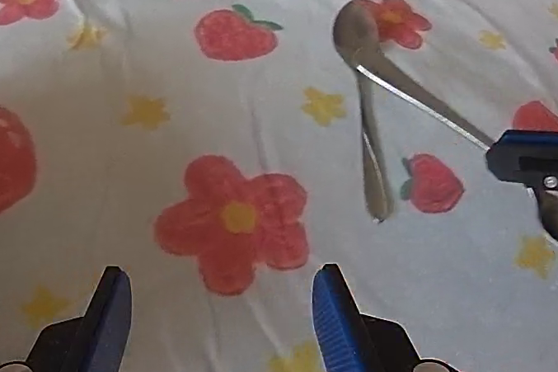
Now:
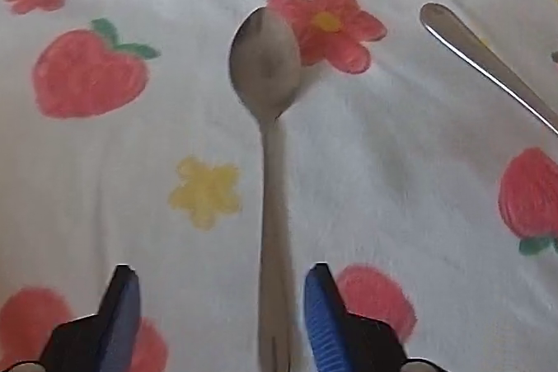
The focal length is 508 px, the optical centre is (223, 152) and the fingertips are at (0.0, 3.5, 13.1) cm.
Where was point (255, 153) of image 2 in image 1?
[353, 87]
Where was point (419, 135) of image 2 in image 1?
[459, 87]
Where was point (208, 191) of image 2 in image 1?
[325, 106]
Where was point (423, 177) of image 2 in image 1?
[462, 110]
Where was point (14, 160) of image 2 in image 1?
[189, 82]
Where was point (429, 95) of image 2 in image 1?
[463, 65]
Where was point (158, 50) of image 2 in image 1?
[282, 25]
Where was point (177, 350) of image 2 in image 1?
[313, 194]
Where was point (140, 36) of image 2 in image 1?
[268, 16]
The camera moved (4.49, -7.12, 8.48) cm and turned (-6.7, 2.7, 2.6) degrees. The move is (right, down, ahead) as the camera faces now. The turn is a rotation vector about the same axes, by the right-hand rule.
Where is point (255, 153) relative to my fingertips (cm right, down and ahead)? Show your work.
In image 1: (353, 87)
Lens distortion: small
Corrected for the turn = (353, 87) rotated by (6.7, -2.7, -2.6) degrees = (326, 21)
Disparity in y = 21 - 153 = -132 px
Pixels from centre = 21 - 152 = -131 px
Depth = (focal length · move down - pixels from centre · move ahead) / disparity = (508 · (-7.12) - (-131) · 8.48) / (-132) = (-3616.96 - (-1110.88)) / (-132) = -2506.08 / (-132) = 19.0 cm
Right of the camera = (x - centre x) · depth / focal length = (255 - 223) · 19.0 / 508 = 1.2 cm
Down from the camera = (y - centre y) · depth / focal length = (153 - 152) · 19.0 / 508 = 0.0 cm
Offset = (right, down, depth) - fingertips = (1.2, 0.0, 19.0) - (0.0, 3.5, 13.1) = (1.2, -3.5, 5.9) cm
Between the fingers? no
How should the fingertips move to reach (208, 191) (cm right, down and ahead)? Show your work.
In image 1: (325, 106)
Lens distortion: small
Corrected for the turn = (325, 106) rotated by (6.7, -2.7, -2.6) degrees = (298, 42)
Disparity in y = 42 - 191 = -149 px
Pixels from centre = 42 - 152 = -110 px
Depth = (focal length · move down - pixels from centre · move ahead) / disparity = (508 · (-7.12) - (-110) · 8.48) / (-149) = (-3616.96 - (-932.8)) / (-149) = -2684.16 / (-149) = 18.0 cm
Right of the camera = (x - centre x) · depth / focal length = (208 - 223) · 18.0 / 508 = -0.5 cm
Down from the camera = (y - centre y) · depth / focal length = (191 - 152) · 18.0 / 508 = 1.4 cm
Offset = (right, down, depth) - fingertips = (-0.5, 1.4, 18.0) - (0.0, 3.5, 13.1) = (-0.5, -2.1, 4.9) cm
Between the fingers? no
